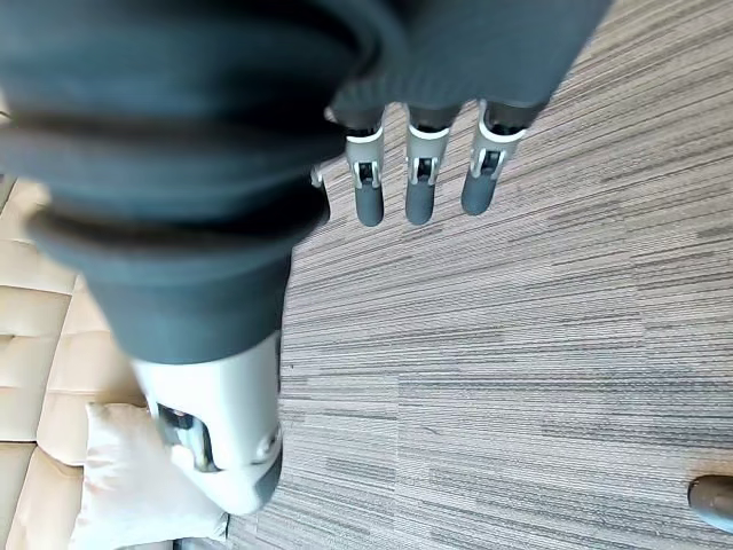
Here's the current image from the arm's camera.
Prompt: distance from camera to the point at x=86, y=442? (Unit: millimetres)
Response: about 1020mm

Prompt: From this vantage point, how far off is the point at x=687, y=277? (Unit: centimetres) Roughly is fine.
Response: about 53cm

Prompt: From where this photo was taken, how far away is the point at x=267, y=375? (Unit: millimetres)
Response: about 72mm

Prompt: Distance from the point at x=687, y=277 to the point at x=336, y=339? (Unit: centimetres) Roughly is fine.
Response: about 69cm

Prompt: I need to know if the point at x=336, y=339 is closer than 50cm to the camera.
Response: no

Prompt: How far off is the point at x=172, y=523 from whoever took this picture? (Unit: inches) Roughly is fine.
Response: about 38in

